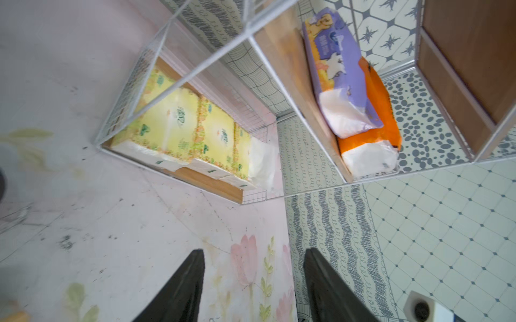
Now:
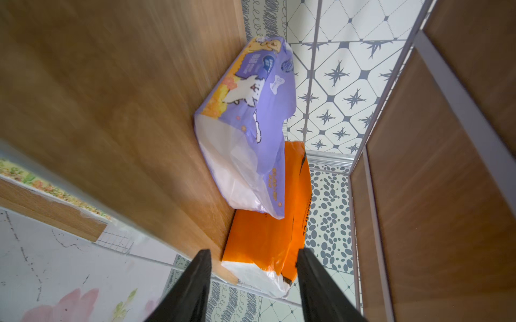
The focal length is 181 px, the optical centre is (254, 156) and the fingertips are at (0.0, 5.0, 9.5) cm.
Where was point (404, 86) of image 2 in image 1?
out of view
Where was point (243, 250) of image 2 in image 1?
[354, 140]
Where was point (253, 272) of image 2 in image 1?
[366, 152]
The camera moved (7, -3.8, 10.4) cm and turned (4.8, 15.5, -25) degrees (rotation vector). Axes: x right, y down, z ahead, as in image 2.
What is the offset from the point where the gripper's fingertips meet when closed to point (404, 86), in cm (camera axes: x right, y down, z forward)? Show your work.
Match in image 1: out of view, so can't triangulate
Depth by eye ≈ 17.4 cm
Right of the camera ≈ 14.4 cm
Down from the camera ≈ -6.3 cm
From the fingertips = (right, down, depth) - fingertips = (14.4, -6.3, 17.4) - (0.0, 5.0, 9.5) = (14.4, -11.3, 7.9) cm
Is that point where the fingertips would close? no
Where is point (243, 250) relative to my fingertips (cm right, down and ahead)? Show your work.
Match in image 1: (354, 140)
Lens distortion: small, but non-square pixels can throw off triangulation
Depth by eye ≈ 16.9 cm
Right of the camera ≈ -1.1 cm
Down from the camera ≈ 8.2 cm
From the fingertips = (right, down, depth) - fingertips = (-1.1, 8.2, 16.9) - (0.0, 5.0, 9.5) = (-1.1, 3.2, 7.4) cm
Is that point where the fingertips would close? no
